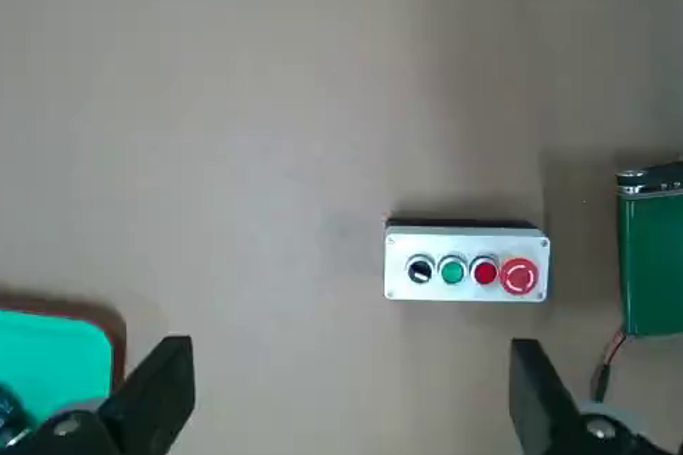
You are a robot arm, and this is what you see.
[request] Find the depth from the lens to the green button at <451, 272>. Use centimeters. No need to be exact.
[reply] about 55 cm
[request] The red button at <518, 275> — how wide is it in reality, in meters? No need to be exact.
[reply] about 0.04 m
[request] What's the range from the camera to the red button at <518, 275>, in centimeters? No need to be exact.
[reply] about 54 cm
